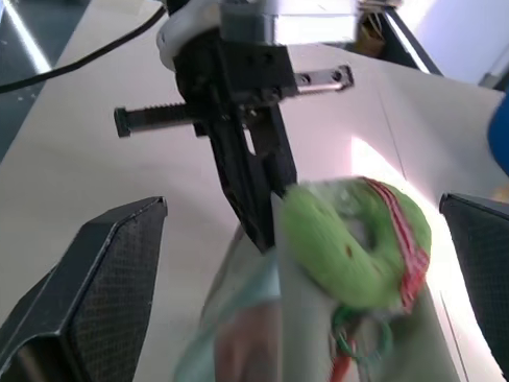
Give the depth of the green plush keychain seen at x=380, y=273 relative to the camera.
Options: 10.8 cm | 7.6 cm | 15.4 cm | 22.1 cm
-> 10.8 cm
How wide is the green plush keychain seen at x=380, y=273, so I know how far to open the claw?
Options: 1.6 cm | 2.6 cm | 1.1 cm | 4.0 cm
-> 4.0 cm
